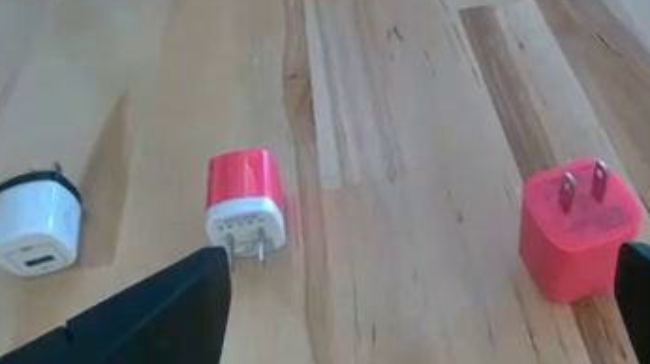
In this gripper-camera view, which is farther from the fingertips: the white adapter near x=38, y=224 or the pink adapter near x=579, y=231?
white adapter

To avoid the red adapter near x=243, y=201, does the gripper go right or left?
right

